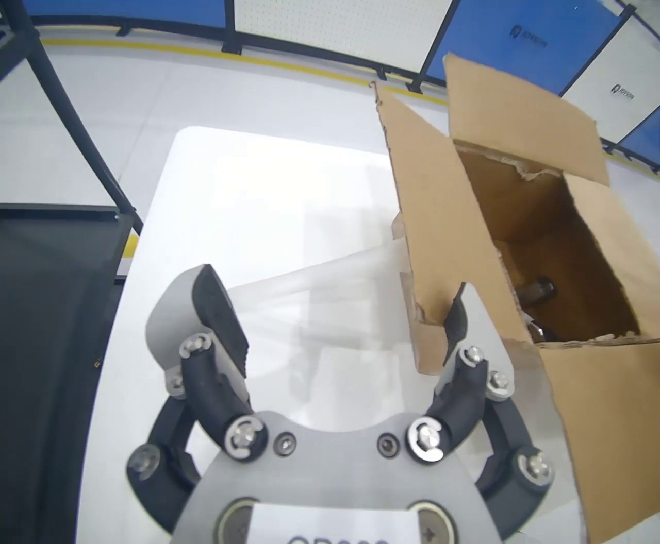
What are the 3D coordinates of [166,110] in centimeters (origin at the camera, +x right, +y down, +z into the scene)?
(-92.9, -88.0, 127.8)

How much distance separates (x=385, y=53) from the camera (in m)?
1.849

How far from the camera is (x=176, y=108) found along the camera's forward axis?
130.8 cm

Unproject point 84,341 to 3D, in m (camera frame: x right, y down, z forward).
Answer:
(-0.429, 0.119, 0.393)

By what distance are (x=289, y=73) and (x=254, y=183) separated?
74.25 inches

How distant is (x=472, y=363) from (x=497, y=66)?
2892 millimetres

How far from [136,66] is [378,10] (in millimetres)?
1626

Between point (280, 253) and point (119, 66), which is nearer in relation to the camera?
point (280, 253)

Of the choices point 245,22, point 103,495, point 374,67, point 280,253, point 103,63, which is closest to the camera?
point 103,495

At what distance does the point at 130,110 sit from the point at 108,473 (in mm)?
1694

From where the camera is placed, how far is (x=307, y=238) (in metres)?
0.357

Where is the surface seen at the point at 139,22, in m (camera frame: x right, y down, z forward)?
(-1.339, -1.688, 1.484)

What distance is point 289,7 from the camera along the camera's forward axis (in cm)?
154.4

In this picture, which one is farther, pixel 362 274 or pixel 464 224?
pixel 362 274

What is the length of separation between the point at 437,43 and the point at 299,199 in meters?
2.322

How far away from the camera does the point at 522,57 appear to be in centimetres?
187.7

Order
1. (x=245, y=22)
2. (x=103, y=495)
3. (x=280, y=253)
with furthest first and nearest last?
1. (x=245, y=22)
2. (x=280, y=253)
3. (x=103, y=495)

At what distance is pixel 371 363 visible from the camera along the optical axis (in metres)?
0.294

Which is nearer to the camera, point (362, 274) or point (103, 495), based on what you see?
point (103, 495)

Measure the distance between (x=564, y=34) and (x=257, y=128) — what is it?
2561mm

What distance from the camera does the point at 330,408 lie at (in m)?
0.260

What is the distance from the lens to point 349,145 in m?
1.538

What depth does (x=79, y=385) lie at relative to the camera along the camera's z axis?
36.3 centimetres
